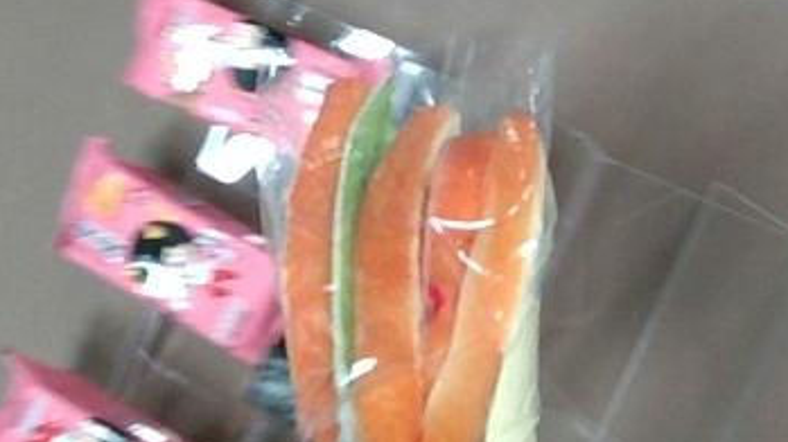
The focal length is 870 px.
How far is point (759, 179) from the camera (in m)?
0.42
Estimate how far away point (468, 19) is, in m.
0.43
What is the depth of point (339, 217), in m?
0.14
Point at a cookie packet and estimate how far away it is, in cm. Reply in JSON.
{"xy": [174, 253], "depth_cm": 38.4}
